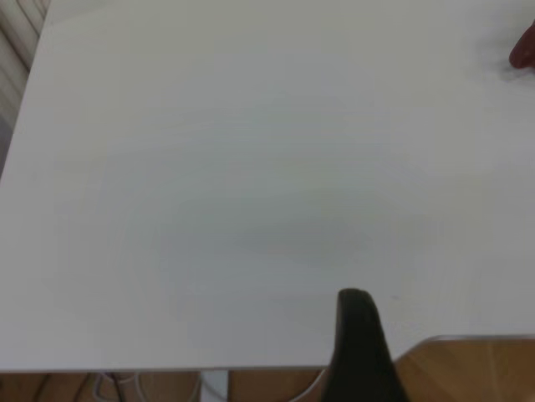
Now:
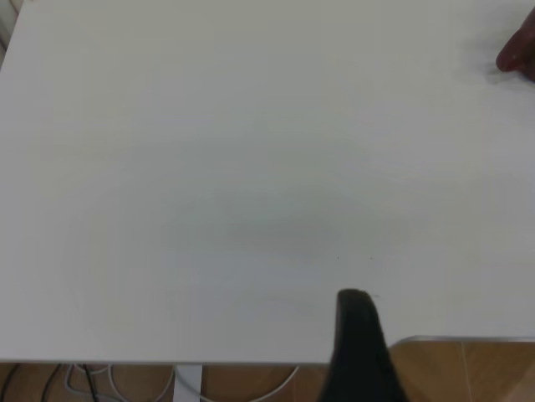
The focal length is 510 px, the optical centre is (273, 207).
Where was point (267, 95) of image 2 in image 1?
[280, 103]
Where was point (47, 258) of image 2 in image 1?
[73, 270]
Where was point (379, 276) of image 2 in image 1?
[398, 277]
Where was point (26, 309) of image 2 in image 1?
[55, 320]
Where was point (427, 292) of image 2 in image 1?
[447, 292]
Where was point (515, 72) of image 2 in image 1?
[529, 68]
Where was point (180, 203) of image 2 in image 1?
[199, 212]
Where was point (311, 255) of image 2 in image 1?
[329, 259]
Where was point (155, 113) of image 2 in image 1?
[172, 125]
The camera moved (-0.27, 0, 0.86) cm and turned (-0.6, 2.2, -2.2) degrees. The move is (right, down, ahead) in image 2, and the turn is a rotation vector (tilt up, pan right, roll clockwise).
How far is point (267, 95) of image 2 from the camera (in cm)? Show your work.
Same point in image 1: (280, 103)
Lens distortion: small
Without the rotation = (280, 103) rotated by (0.6, -2.2, 2.2) degrees = (265, 97)
Disparity in x = 265 - 267 = -2 px, too small to triangulate
Depth by eye ~ 57.0 cm
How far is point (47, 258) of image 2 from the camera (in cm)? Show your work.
Same point in image 1: (73, 270)
Lens distortion: small
Without the rotation = (73, 270) rotated by (0.6, -2.2, 2.2) degrees = (48, 257)
Disparity in x = 48 - 47 = 1 px, too small to triangulate
Depth by eye ~ 48.5 cm
